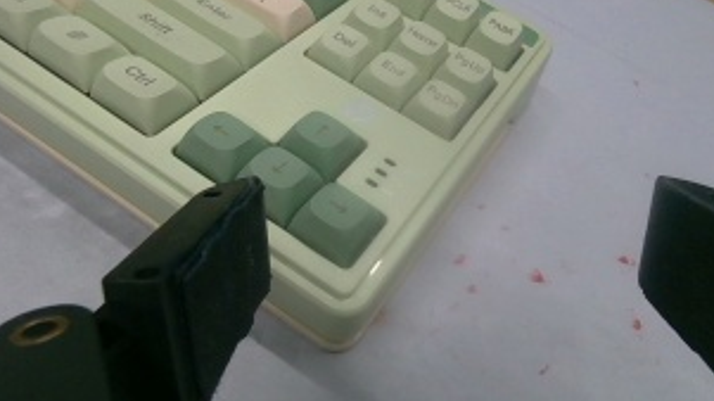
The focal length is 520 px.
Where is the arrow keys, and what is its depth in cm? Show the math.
Location: (295, 174)
Edge pixels: (255, 157), (300, 203)
Apparent span = sqrt((300 - 255)**2 + (203 - 157)**2) = 64 px
Physical span ~ 1.7 cm
Depth = focal length * physical span / apparent span = 520 * 1.7 / 64 = 13.8 cm
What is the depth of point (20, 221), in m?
0.136
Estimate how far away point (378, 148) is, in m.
0.156
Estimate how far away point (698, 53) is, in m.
0.321
